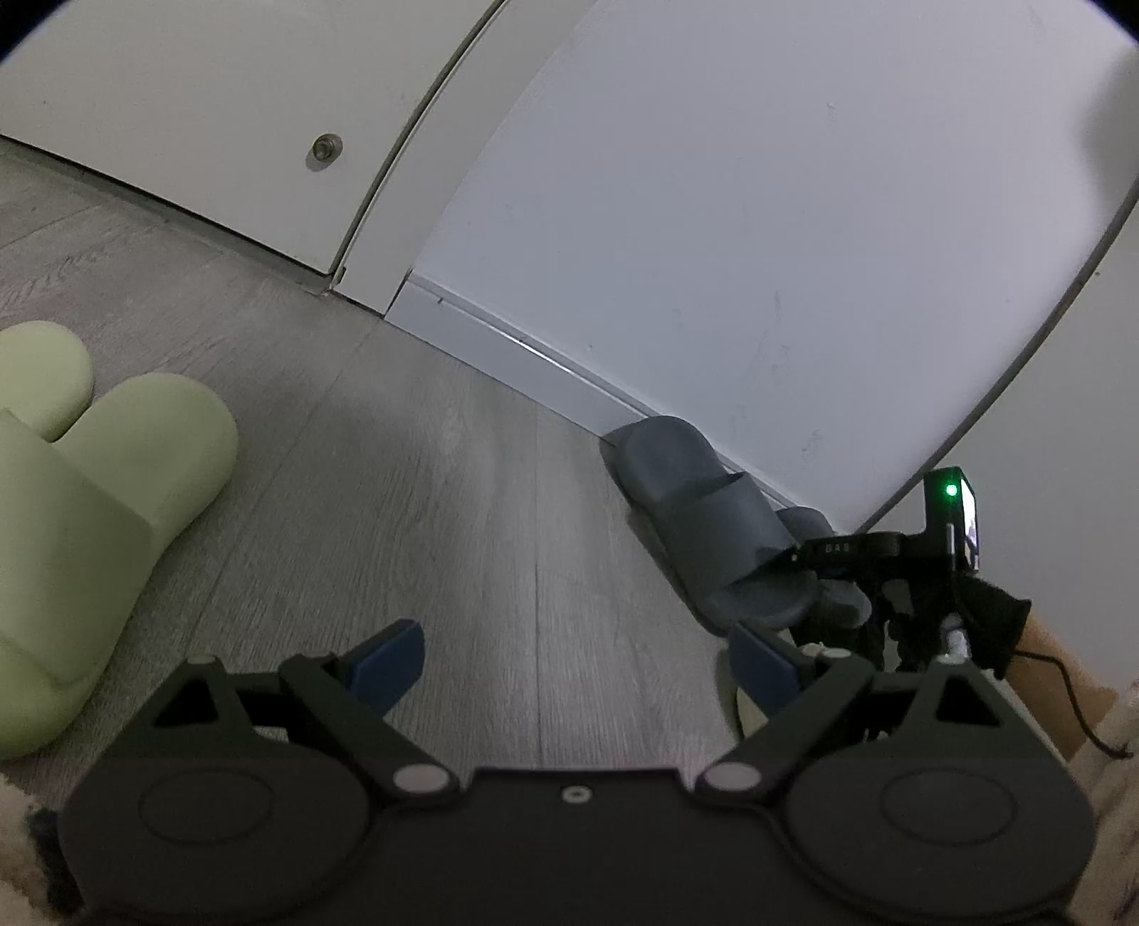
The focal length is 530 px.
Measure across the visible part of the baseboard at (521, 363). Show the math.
Physical size ≈ 5.9 cm
Edge pixels: (510, 386), (535, 339)
Size in the image = sqrt((535 - 510)^2 + (386 - 339)^2) = 53 px
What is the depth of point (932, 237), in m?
0.486
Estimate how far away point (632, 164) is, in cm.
45.1
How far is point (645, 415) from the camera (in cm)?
61.3
